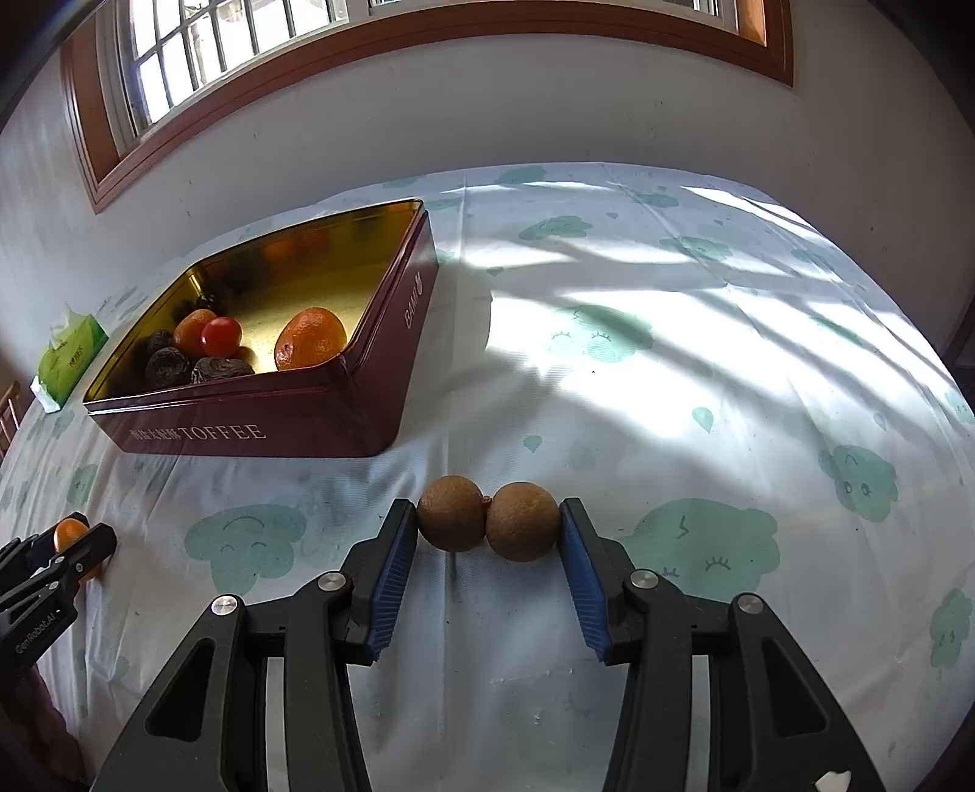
* **the small brown round fruit at 523,526_width:** 0.9 inches
* **est. distance the small brown round fruit at 523,526 to the red tomato at 221,334:** 9.0 inches
